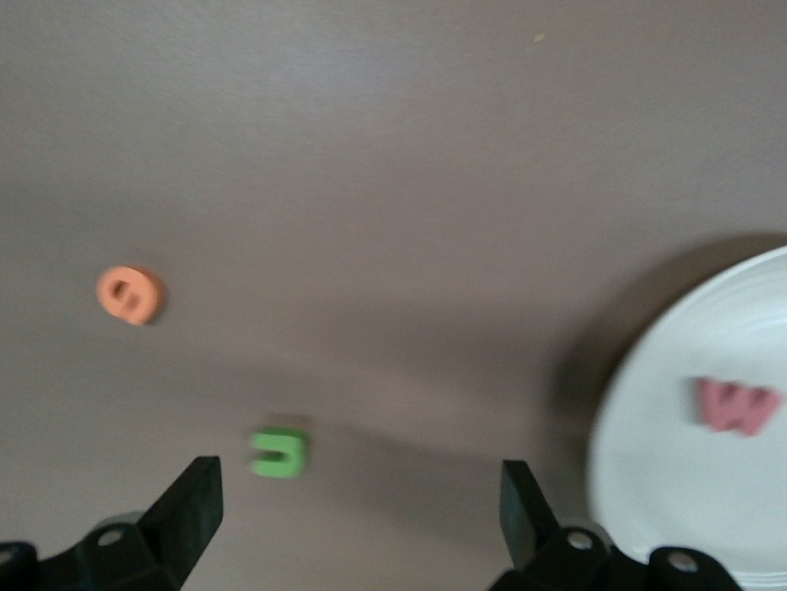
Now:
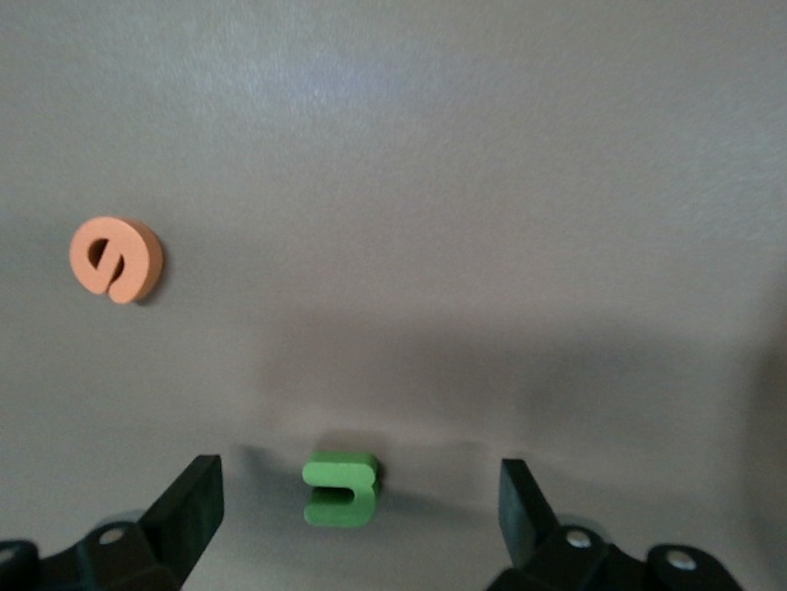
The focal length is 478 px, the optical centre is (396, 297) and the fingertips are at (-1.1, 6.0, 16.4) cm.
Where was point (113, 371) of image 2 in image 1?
[128, 370]
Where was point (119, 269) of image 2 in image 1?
[133, 301]
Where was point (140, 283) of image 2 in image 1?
[148, 311]
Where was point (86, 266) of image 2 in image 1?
[110, 299]
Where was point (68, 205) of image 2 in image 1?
[96, 255]
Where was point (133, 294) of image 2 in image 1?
[143, 318]
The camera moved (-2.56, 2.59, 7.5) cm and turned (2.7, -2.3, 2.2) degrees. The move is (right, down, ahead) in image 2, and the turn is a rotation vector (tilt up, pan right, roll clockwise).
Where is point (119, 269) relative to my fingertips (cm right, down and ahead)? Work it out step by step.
In image 1: (133, 301)
Lens distortion: small
With the camera's turn undone = (133, 301) rotated by (-2.7, 2.3, -2.2) degrees = (158, 333)
Disparity in y = 333 − 269 = 64 px
Pixels from centre = 333 − 297 = 36 px
Depth = (focal length × move down − pixels from centre × move ahead) ÷ disparity = (478 × 2.59 − 36 × 7.5) ÷ 64 = (1238.02 − 270) ÷ 64 = 968.02 ÷ 64 = 15.1 cm
Right of the camera = (x − centre x) × depth ÷ focal length = (119 − 396) × 15.1 ÷ 478 = -8.8 cm
Down from the camera = (y − centre y) × depth ÷ focal length = (269 − 297) × 15.1 ÷ 478 = -0.9 cm
From the fingertips = (right, down, depth) − fingertips = (-8.8, -0.9, 15.1) − (-1.1, 6.0, 16.4) = (-7.7, -6.9, -1.3) cm
Would the fingertips close on that exact spot? no
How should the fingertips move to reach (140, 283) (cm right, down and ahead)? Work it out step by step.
In image 1: (148, 311)
Lens distortion: small
With the camera's turn undone = (148, 311) rotated by (-2.7, 2.3, -2.2) degrees = (172, 342)
Disparity in y = 342 − 283 = 59 px
Pixels from centre = 342 − 297 = 45 px
Depth = (focal length × move down − pixels from centre × move ahead) ÷ disparity = (478 × 2.59 − 45 × 7.5) ÷ 59 = (1238.02 − 337.5) ÷ 59 = 900.52 ÷ 59 = 15.3 cm
Right of the camera = (x − centre x) × depth ÷ focal length = (140 − 396) × 15.3 ÷ 478 = -8.2 cm
Down from the camera = (y − centre y) × depth ÷ focal length = (283 − 297) × 15.3 ÷ 478 = -0.4 cm
From the fingertips = (right, down, depth) − fingertips = (-8.2, -0.4, 15.3) − (-1.1, 6.0, 16.4) = (-7.1, -6.4, -1.1) cm
Would the fingertips close on that exact spot? no
